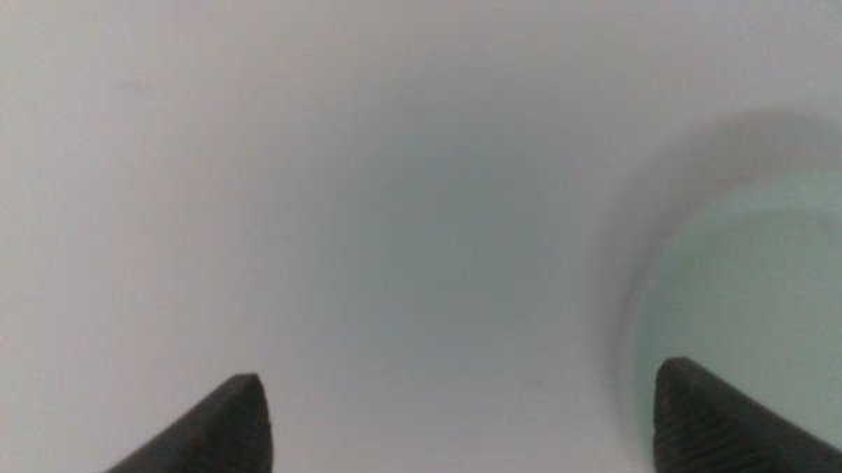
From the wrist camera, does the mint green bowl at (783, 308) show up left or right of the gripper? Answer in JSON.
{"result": "right"}
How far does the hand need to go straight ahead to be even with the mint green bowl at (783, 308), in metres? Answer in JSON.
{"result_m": 0.18}
